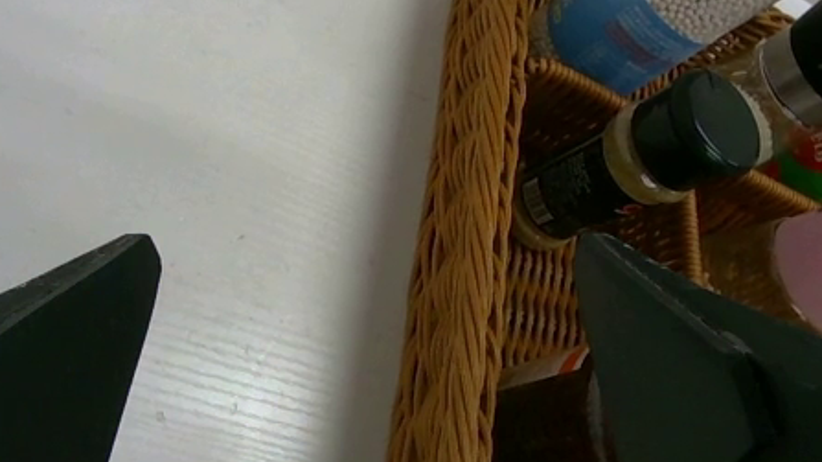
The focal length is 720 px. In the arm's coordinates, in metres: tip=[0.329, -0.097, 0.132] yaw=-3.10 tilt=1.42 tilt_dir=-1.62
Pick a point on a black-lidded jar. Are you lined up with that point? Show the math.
Black-lidded jar: at (699, 133)
Spot straight below the gripper: (199, 374)
Gap right in the picture ≈ 0.127 m
Gap up in the picture ≈ 0.069 m
Picture right, in the arm's axes = (cos(yaw), sin(yaw)) = (cos(-3.10), sin(-3.10)) = (-0.999, -0.042)
Picture up, in the arm's axes = (-sin(yaw), cos(yaw)) = (0.042, -0.999)
Move = gap right × picture right + gap up × picture up = 0.127 × (-0.999, -0.042) + 0.069 × (0.042, -0.999) = (-0.124, -0.074) m
Goal = tip + move = (0.329, -0.097) + (-0.124, -0.074) = (0.205, -0.171) m
Length of the move = √((-0.124)² + (-0.074)²) = 0.144 m
Lined up (within 0.02 m)? 0.144 ≥ 0.02, so no
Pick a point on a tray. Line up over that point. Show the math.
Tray: at (491, 304)
Spot straight below the gripper: (199, 374)
Gap right in the picture ≈ 0.079 m
Gap up in the picture ≈ 0.019 m
Picture right, in the arm's axes = (cos(yaw), sin(yaw)) = (cos(-3.10), sin(-3.10)) = (-0.999, -0.042)
Picture up, in the arm's axes = (-sin(yaw), cos(yaw)) = (0.042, -0.999)
Move = gap right × picture right + gap up × picture up = 0.079 × (-0.999, -0.042) + 0.019 × (0.042, -0.999) = (-0.078, -0.022) m
Goal = tip + move = (0.329, -0.097) + (-0.078, -0.022) = (0.251, -0.119) m
Length of the move = √((-0.078)² + (-0.022)²) = 0.081 m
Lined up to begin with (within 0.02 m)? 0.081 ≥ 0.02, so no
